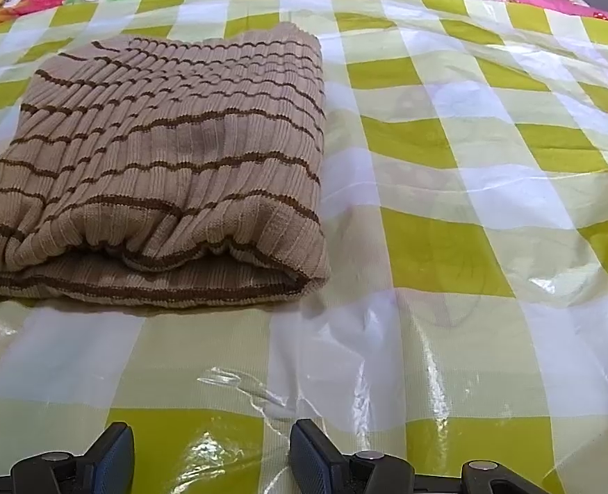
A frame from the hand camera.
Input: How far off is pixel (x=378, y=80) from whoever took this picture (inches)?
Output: Pixel (x=378, y=80) sits about 15.2 inches away.
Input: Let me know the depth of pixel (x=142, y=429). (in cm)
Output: I'd estimate 16.3 centimetres.
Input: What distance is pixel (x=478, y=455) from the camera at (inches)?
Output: I'd estimate 6.1 inches.
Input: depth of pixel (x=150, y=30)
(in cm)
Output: About 49.3 centimetres from the camera.
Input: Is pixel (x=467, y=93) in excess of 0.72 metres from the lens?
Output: No.
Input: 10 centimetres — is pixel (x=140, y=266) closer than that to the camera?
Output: No.
